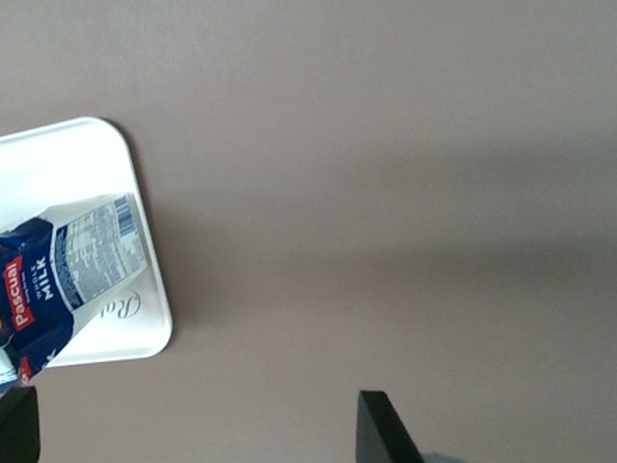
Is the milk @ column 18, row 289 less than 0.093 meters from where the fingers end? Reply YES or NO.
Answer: NO
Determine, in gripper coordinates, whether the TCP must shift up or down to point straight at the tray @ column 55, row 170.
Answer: up
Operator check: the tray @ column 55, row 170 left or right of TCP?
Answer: left
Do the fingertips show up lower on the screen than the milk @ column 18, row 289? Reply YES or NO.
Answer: YES
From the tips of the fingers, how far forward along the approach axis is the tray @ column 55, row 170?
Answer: 12.7 inches
